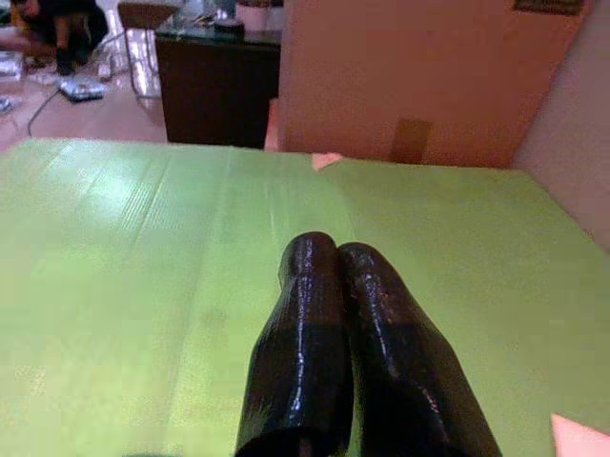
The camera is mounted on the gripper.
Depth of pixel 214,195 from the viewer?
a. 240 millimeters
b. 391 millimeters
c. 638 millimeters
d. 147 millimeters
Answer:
b
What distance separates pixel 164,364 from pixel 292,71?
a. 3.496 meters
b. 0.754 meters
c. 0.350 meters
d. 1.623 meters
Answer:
c
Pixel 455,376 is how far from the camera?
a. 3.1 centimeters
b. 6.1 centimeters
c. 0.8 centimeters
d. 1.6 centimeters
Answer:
b
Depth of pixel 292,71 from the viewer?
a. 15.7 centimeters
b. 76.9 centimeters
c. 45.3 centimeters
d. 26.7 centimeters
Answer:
c
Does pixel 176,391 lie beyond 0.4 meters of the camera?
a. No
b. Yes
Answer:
a
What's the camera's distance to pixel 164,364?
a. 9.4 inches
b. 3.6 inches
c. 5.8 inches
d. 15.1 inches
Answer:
a
